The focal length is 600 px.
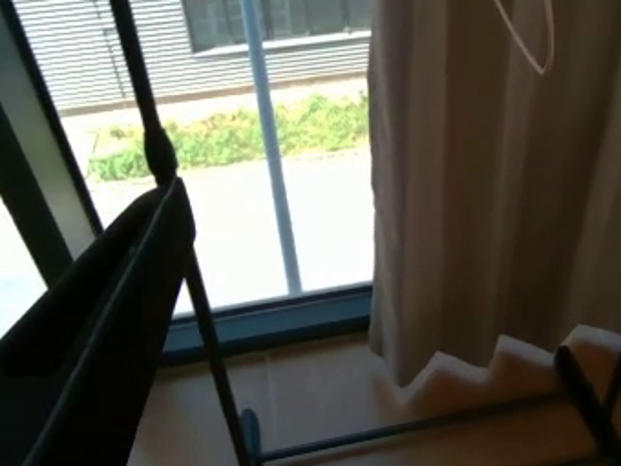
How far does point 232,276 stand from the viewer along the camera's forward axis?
156.7 centimetres

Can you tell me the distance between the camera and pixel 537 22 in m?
0.900

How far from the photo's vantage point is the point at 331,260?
1572 millimetres

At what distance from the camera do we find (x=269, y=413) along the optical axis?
1480 millimetres

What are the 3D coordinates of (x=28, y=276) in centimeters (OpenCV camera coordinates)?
(-63.8, 10.0, 142.5)

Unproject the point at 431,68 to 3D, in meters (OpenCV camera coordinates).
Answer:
(0.197, -0.265, 0.938)

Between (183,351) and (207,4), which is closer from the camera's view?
(207,4)

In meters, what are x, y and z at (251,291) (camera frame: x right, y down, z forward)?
(-0.152, 0.156, 1.612)

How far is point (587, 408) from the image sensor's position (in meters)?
1.366

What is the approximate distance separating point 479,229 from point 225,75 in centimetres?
59.4

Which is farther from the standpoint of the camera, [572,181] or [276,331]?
[276,331]

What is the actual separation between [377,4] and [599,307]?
0.982 m

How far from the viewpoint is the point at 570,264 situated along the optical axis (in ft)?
4.247

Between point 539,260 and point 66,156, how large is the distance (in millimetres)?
1037

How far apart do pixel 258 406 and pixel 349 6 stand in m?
0.960

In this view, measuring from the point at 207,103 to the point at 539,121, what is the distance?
2.165ft

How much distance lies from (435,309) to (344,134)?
0.448m

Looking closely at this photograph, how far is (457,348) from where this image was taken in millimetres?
1437

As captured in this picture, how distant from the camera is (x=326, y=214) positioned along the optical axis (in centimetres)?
146.8

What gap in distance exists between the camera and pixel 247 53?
118.1cm

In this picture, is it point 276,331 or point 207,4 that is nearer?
point 207,4
